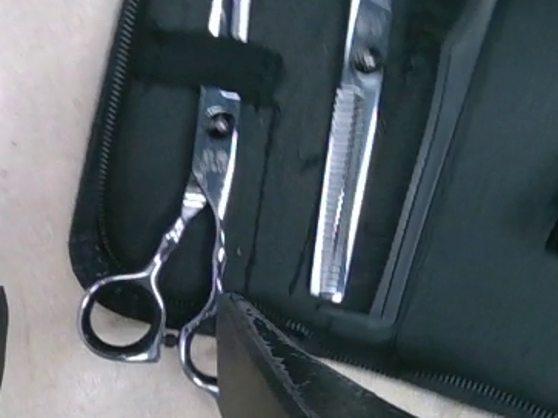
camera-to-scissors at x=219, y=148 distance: 8 in.
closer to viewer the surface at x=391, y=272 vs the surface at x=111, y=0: The surface at x=111, y=0.
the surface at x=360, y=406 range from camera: 3 in.
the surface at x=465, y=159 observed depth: 8 in.
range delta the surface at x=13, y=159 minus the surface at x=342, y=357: -1 in.
